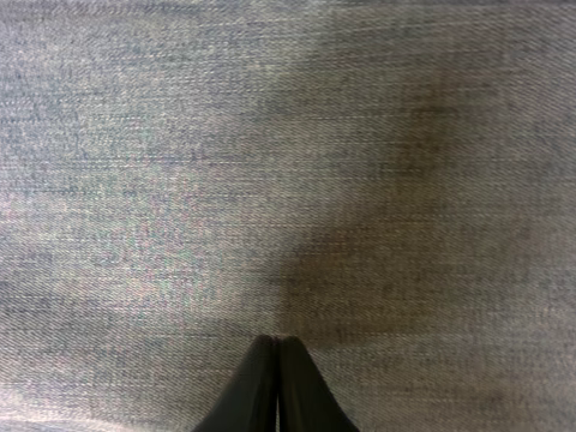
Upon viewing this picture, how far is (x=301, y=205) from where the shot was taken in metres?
0.103

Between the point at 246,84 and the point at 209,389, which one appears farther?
the point at 209,389

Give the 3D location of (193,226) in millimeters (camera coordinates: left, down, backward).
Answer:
(26, 3, -108)

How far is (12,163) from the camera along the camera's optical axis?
111mm

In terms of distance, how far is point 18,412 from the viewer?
13.3 cm

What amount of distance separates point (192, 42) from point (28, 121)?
0.054 meters

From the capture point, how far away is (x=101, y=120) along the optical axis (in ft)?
0.343

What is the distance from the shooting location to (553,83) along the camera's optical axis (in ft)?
0.291

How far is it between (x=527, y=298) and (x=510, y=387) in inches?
1.03

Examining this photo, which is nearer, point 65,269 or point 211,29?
point 211,29

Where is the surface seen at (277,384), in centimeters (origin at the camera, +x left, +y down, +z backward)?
(0.2, 3.3, -7.7)

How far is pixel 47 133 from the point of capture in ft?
0.353

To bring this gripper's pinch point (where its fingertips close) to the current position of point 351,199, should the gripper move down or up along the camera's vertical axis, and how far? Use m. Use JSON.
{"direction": "up", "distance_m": 0.039}

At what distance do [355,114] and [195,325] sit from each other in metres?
0.075

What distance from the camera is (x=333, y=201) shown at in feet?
0.333

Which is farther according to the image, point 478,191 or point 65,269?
point 65,269

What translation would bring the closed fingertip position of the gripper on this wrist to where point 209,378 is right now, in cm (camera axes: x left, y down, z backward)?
(2.1, 1.6, -2.4)

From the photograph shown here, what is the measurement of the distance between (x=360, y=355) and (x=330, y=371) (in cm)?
1.0

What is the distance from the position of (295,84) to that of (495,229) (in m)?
0.061

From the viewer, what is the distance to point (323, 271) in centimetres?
10.6

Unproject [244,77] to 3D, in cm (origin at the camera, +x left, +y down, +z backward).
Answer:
(1.1, -3.5, -9.7)

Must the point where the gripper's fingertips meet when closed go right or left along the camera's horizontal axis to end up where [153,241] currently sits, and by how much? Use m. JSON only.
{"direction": "left", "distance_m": 0.036}

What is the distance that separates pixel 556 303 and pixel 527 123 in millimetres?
46

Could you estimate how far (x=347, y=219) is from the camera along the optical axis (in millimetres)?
102

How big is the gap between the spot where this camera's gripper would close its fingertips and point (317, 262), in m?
0.027
